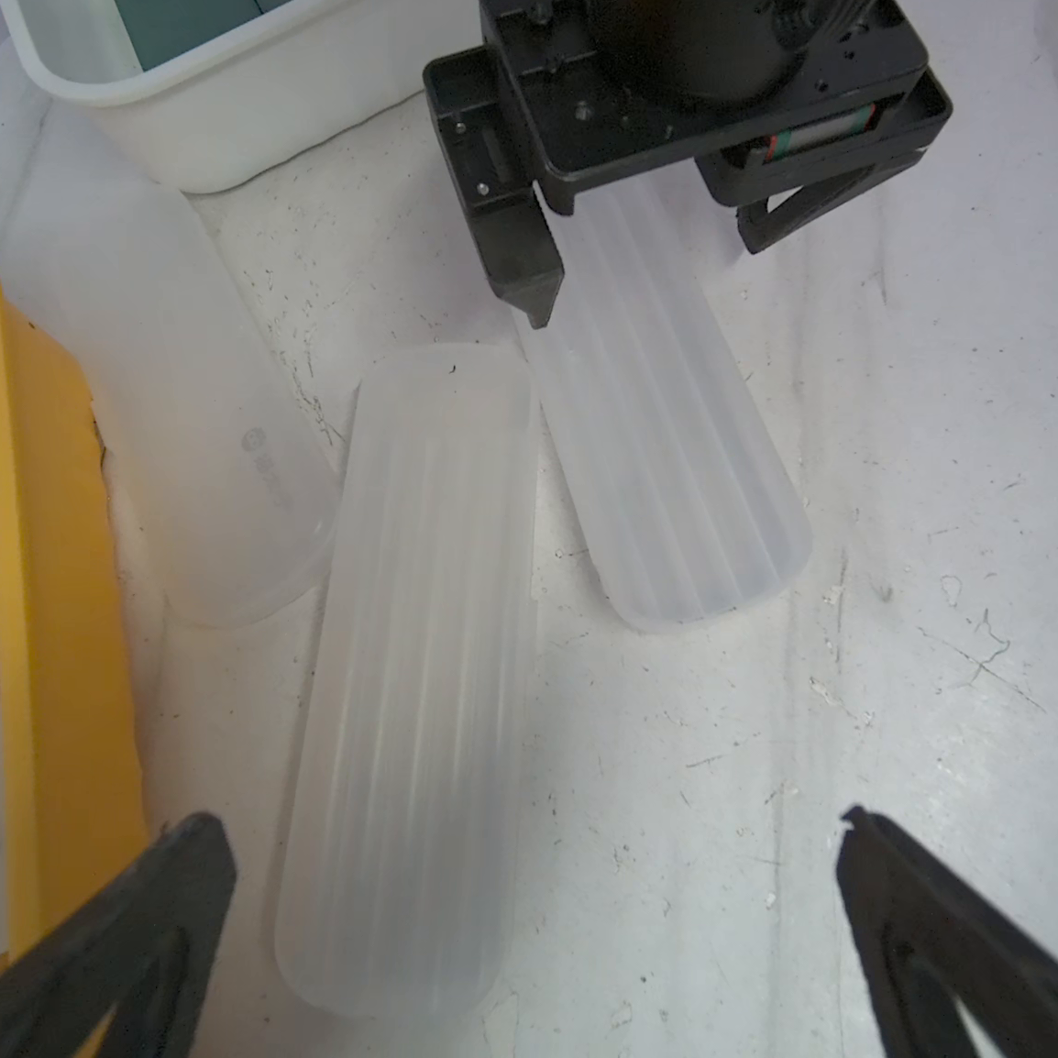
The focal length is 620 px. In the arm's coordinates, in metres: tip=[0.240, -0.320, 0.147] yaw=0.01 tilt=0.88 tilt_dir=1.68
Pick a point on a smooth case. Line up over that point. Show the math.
Smooth case: at (193, 414)
Spot straight below the gripper: (594, 810)
Error right in the image ≈ -0.173 m
Error up in the image ≈ 0.152 m
Image right, in the arm's axes = (cos(yaw), sin(yaw)) = (cos(0.01), sin(0.01)) = (1.000, 0.010)
Image up, in the arm's axes = (-sin(yaw), cos(yaw)) = (-0.010, 1.000)
Move = error right · image right + error up · image up = -0.173 · (1.000, 0.010) + 0.152 · (-0.010, 1.000) = (-0.175, 0.150) m
Goal = tip + move = (0.240, -0.320) + (-0.175, 0.150) = (0.065, -0.170) m
Length of the move = √((-0.175)² + 0.150²) = 0.230 m
Lined up already (within 0.02 m)? 0.230 ≥ 0.02, so no
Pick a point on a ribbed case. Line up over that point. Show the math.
Ribbed case: at (422, 682)
Spot straight below the gripper: (594, 810)
Error right in the image ≈ -0.063 m
Error up in the image ≈ 0.041 m
Image right, in the arm's axes = (cos(yaw), sin(yaw)) = (cos(0.01), sin(0.01)) = (1.000, 0.010)
Image up, in the arm's axes = (-sin(yaw), cos(yaw)) = (-0.010, 1.000)
Move = error right · image right + error up · image up = -0.063 · (1.000, 0.010) + 0.041 · (-0.010, 1.000) = (-0.063, 0.040) m
Goal = tip + move = (0.240, -0.320) + (-0.063, 0.040) = (0.177, -0.280) m
Length of the move = √((-0.063)² + 0.040²) = 0.075 m
Lined up already (within 0.02 m)? 0.075 ≥ 0.02, so no
